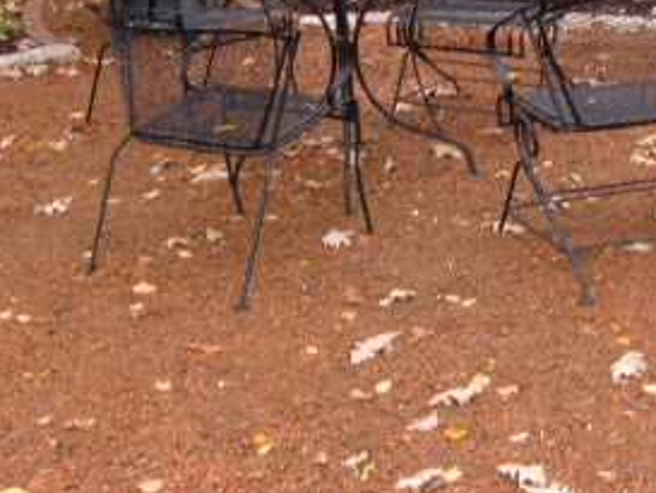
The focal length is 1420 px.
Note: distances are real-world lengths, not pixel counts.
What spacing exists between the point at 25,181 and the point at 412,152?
164cm

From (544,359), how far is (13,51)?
4460 millimetres

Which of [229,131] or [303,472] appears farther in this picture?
[229,131]

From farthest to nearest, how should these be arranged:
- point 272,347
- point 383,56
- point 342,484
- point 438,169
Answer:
point 383,56, point 438,169, point 272,347, point 342,484

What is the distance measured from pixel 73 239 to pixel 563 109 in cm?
192

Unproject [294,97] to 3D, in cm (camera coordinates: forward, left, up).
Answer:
(527, 12, 55)

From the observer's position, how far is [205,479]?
3.82m

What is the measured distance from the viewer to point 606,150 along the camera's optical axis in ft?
19.6

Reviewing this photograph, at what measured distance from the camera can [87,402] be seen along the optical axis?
426 cm

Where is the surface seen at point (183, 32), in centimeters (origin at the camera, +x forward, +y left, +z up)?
(480, 48, 72)

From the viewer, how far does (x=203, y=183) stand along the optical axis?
5899 millimetres

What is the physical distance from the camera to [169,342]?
15.0 feet

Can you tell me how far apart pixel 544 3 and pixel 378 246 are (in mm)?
1063

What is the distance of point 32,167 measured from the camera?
20.4ft

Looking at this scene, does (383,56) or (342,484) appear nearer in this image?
(342,484)

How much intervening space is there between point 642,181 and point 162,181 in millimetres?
1981

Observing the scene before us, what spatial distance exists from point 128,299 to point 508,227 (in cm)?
143

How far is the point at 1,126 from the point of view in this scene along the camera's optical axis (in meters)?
6.74

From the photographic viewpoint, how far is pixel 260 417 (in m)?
4.12

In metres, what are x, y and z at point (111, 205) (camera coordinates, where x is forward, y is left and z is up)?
(5.73, 0.87, 0.16)

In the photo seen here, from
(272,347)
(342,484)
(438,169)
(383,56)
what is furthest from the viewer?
(383,56)

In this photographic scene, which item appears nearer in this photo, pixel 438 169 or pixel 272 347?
pixel 272 347

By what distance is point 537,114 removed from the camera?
480cm
